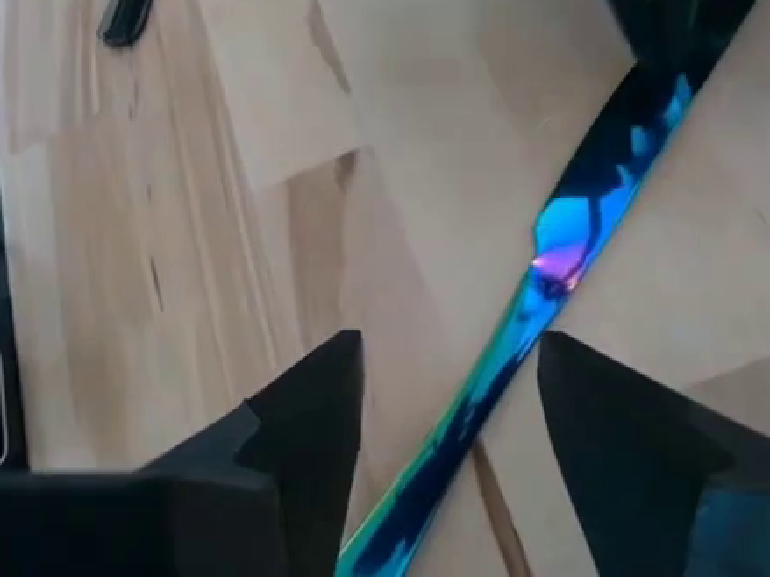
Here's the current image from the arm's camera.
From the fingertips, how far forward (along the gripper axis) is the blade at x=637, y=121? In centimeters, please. 7.1 centimeters
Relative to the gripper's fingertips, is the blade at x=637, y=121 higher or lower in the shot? higher
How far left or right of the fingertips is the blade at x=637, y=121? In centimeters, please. right 5.7 centimeters
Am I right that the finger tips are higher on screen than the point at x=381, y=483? yes
